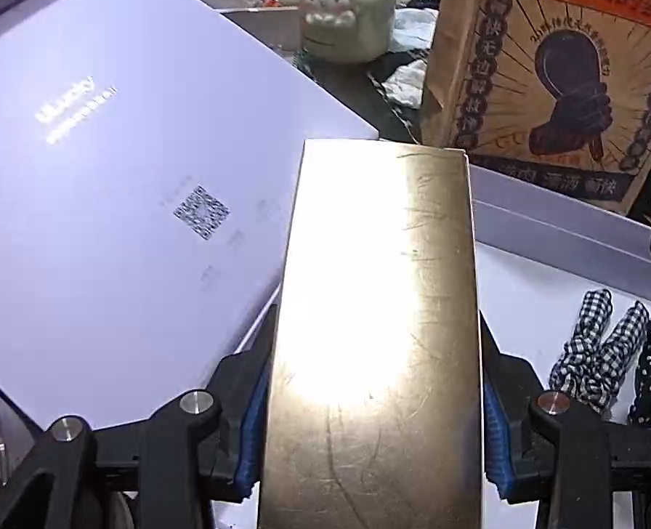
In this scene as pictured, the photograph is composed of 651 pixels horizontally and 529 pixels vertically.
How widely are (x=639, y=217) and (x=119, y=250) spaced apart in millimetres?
349

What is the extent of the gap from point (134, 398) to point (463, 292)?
123 millimetres

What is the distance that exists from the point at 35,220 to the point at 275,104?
13.6 cm

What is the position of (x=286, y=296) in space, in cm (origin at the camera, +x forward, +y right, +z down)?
(9.5, -0.8, 0.7)

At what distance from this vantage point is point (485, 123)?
0.232 meters

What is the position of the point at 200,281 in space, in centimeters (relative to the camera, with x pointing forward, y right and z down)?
(17.7, -5.1, 0.8)

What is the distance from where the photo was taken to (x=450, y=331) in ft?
0.299

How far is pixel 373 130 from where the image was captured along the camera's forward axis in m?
0.247

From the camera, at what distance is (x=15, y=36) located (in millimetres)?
173

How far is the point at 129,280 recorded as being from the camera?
16.4 centimetres

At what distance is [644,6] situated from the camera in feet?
0.509

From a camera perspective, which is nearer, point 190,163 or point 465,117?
point 190,163

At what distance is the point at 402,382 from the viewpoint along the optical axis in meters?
0.087

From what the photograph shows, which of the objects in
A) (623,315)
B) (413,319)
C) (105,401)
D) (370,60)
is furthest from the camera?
(370,60)

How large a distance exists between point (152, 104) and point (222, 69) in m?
0.047

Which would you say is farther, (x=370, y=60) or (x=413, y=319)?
(x=370, y=60)

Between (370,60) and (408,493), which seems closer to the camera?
(408,493)

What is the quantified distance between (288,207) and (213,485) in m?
0.150

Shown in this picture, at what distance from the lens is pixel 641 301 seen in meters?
0.236

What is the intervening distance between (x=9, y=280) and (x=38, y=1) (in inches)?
6.51

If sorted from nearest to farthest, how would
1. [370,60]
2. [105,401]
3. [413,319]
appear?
1. [413,319]
2. [105,401]
3. [370,60]

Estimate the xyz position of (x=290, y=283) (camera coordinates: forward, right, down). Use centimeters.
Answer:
(9.6, -0.7, 0.4)

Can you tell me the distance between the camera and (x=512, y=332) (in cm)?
23.4
